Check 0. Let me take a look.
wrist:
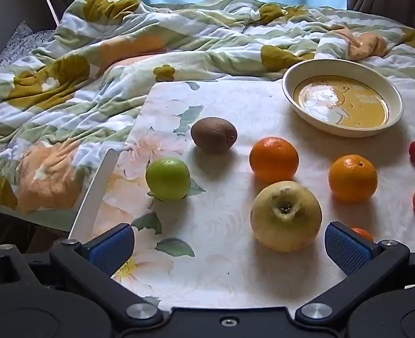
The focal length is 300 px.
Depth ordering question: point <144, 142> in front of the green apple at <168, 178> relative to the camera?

Nope

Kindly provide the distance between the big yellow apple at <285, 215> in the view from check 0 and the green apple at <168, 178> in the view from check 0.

0.13 m

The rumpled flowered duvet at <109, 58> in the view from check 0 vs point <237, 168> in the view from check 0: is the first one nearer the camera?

Nope

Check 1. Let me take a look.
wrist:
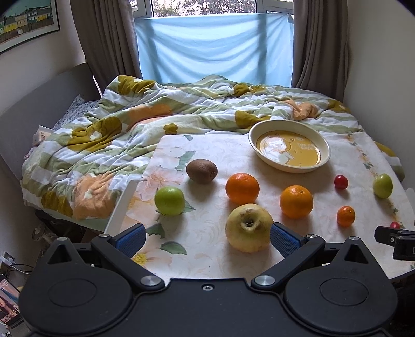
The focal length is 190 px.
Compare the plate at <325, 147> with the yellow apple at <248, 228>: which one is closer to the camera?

The yellow apple

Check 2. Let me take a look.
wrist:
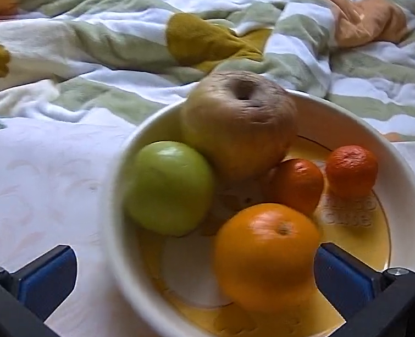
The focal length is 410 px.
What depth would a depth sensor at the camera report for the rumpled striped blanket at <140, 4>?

0.68 m

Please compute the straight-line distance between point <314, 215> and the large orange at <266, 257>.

0.08 m

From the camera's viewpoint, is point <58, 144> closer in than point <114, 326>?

Nope

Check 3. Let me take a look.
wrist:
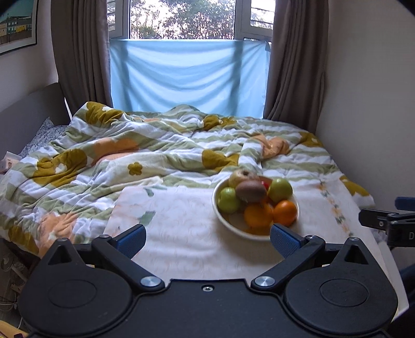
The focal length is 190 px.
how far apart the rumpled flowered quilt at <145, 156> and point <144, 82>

0.92 m

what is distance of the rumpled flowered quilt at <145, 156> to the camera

0.83 m

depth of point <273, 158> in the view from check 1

0.41 m

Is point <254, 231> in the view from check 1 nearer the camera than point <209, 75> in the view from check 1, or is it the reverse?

Point <254, 231> in the view from check 1

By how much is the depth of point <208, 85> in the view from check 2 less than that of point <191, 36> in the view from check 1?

0.99 m

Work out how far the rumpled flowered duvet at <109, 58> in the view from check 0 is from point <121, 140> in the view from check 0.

0.41 m

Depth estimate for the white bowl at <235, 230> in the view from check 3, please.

0.35 m

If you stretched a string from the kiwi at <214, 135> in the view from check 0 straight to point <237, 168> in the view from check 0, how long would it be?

0.05 m

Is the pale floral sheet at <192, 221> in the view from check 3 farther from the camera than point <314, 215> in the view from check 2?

Yep

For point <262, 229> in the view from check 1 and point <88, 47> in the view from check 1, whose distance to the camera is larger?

Point <88, 47> in the view from check 1

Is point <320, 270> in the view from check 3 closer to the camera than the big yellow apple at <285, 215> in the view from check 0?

Yep

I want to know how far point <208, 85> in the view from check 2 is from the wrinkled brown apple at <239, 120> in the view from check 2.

0.03 m

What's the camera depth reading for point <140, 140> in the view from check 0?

0.43 m

